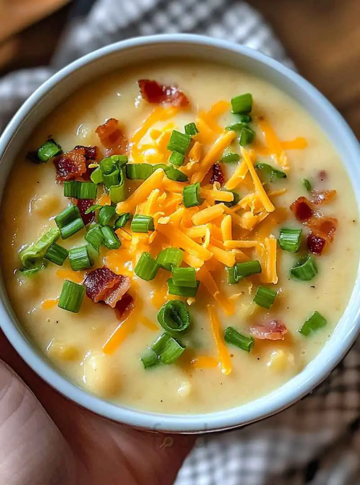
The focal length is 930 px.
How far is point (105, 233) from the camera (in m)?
0.311
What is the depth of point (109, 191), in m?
0.318
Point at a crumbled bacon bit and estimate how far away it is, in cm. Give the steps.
Location: (162, 93)
Opposite edges: (139, 86), (188, 102)
Apparent size = sqrt((188 - 139)^2 + (102 - 86)^2) = 52 px
Physical size: about 1.9 cm
Depth = focal length * physical size / apparent size = 930 * 1.9 / 52 = 34.0 cm
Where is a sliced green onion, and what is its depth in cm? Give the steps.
Location: (38, 249)
Opposite edges: (23, 266), (58, 229)
Apparent size = sqrt((58 - 23)^2 + (266 - 229)^2) = 51 px
Physical size: about 1.7 cm
Depth = focal length * physical size / apparent size = 930 * 1.7 / 51 = 31.0 cm
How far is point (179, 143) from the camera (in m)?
0.318
